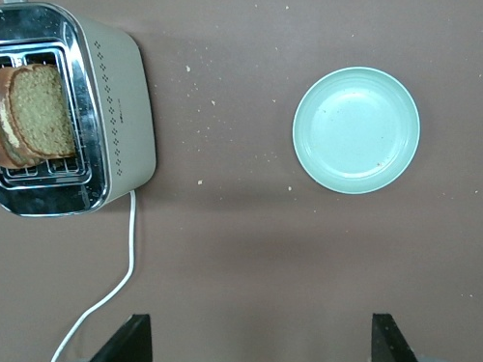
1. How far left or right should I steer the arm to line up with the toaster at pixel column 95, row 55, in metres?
left: 0.216
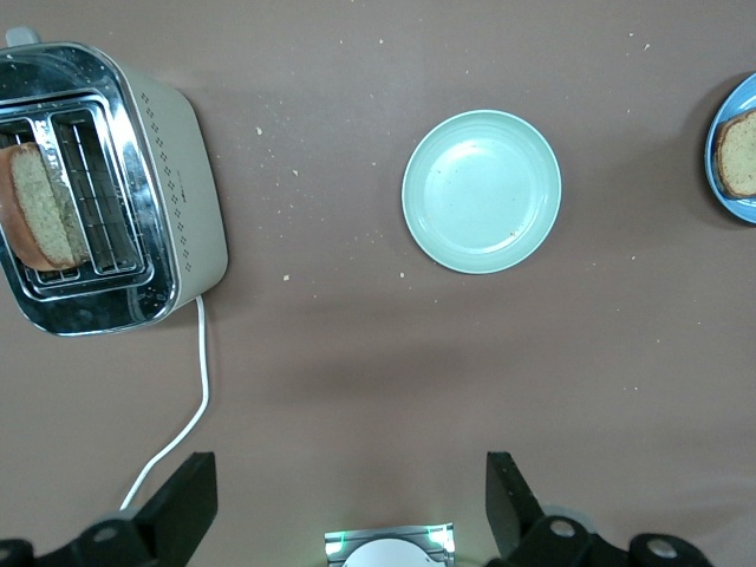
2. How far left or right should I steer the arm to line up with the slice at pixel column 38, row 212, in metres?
left: 0.266
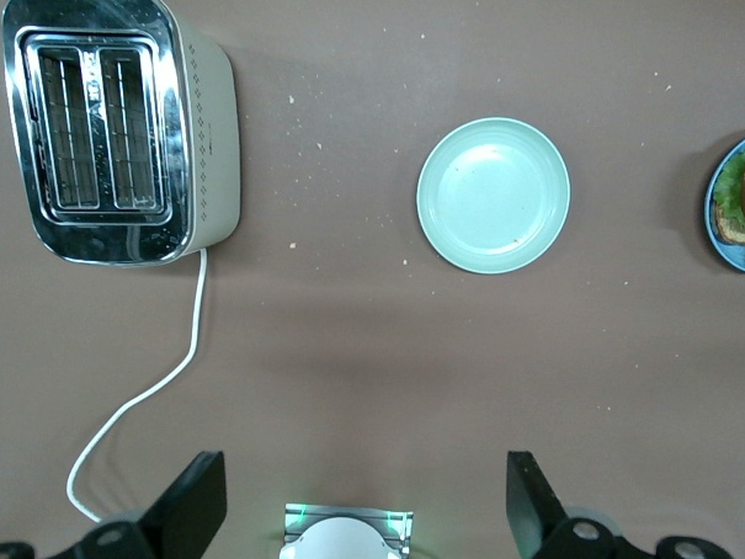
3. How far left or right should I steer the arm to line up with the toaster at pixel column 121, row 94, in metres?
left: 0.247
